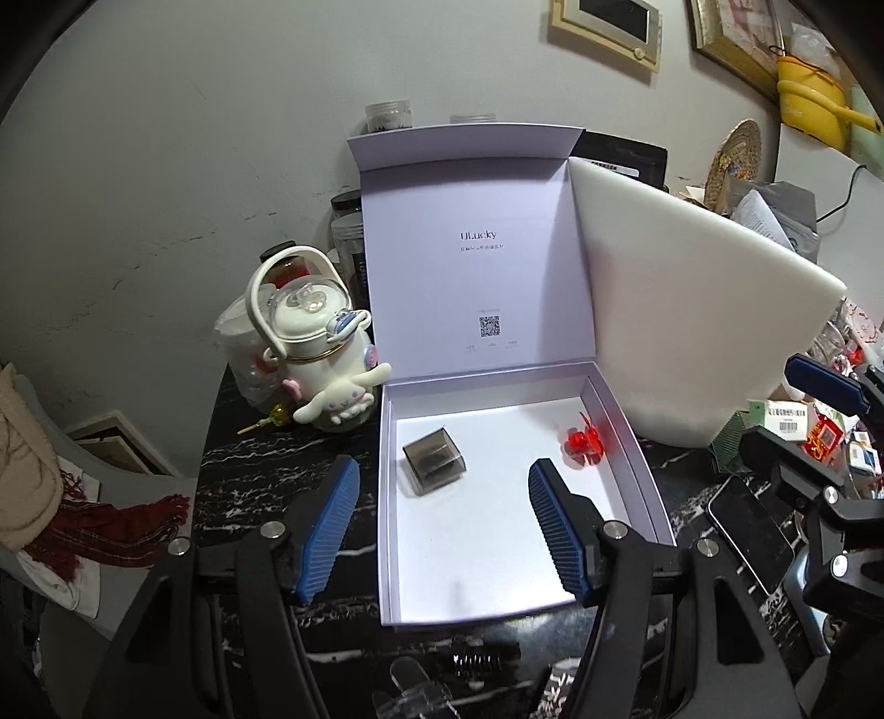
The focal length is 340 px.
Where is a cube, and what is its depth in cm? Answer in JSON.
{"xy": [432, 460], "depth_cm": 29.1}
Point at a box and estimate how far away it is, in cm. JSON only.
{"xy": [497, 525], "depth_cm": 27.6}
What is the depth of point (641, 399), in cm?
30.7
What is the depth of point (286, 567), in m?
0.064
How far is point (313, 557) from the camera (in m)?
0.070
